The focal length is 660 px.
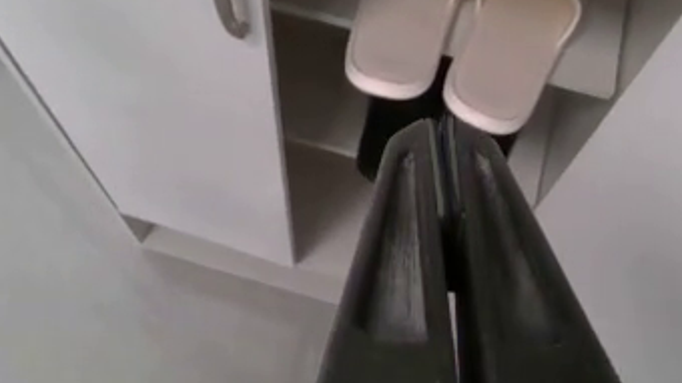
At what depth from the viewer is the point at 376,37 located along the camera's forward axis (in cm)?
56.3

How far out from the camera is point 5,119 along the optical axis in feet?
4.040

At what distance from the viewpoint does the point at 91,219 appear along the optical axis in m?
1.159

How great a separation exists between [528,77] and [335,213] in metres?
0.521

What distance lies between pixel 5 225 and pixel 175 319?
35.1 centimetres

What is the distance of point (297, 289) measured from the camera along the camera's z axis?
1.087 m

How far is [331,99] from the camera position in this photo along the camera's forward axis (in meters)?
0.828

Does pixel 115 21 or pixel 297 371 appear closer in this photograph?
pixel 115 21

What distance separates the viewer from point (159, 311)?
1.063 metres

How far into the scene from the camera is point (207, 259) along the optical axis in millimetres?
1115

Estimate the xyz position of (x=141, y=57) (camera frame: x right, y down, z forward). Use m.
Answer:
(-0.187, -0.127, 0.633)

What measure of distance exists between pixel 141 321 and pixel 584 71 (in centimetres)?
79.2

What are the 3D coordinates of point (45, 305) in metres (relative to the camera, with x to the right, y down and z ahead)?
(-0.468, 0.181, 1.086)

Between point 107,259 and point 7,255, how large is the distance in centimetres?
16.3

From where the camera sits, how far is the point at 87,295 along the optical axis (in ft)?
3.587

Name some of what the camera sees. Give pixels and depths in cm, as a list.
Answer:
- white slippers (510, 35): 55.4 cm

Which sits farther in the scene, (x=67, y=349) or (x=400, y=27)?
(x=67, y=349)
